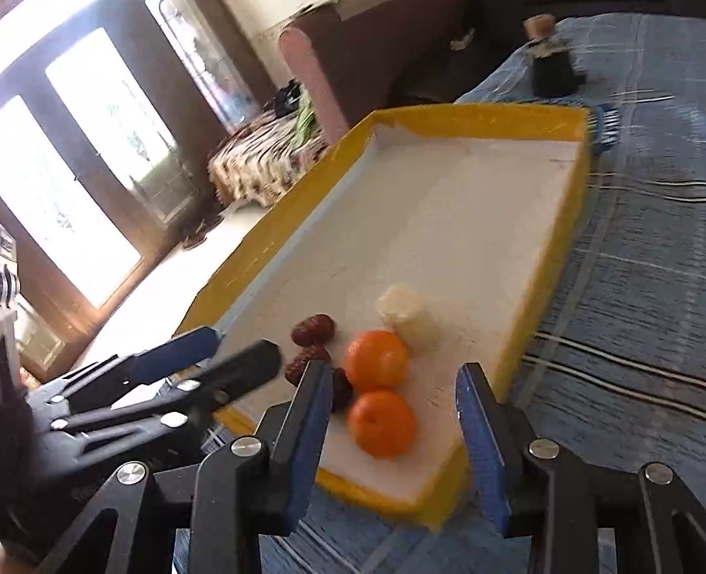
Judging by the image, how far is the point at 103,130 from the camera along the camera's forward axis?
2.338 metres

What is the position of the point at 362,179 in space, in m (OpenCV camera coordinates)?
(0.009, -0.108, 0.386)

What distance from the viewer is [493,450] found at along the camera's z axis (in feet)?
0.256

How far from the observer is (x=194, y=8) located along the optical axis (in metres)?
2.454

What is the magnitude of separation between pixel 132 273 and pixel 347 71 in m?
2.362

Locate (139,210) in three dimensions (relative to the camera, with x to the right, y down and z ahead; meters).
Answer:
(-1.654, -0.565, 2.680)

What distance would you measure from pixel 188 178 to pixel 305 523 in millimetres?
3191

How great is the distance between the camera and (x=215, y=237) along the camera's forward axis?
2539 mm

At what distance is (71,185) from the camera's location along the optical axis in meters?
2.260

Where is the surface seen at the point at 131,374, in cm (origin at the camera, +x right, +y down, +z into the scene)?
(-12.3, 4.9, 19.0)

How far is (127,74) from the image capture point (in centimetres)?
230.4

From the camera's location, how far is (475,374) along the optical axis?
109 millimetres

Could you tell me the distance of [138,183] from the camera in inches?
104.87

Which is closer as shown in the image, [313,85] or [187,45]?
[313,85]

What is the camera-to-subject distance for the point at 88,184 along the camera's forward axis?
7.719 ft

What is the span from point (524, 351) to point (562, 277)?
60 mm

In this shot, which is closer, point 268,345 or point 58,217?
point 268,345

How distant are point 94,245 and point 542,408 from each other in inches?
122.68

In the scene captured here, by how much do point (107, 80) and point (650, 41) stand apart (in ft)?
10.350

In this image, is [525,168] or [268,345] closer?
[268,345]

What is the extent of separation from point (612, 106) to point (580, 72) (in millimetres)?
82

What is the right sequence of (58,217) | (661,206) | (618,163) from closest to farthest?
(661,206) → (618,163) → (58,217)

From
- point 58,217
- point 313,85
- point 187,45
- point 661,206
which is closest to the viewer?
point 661,206
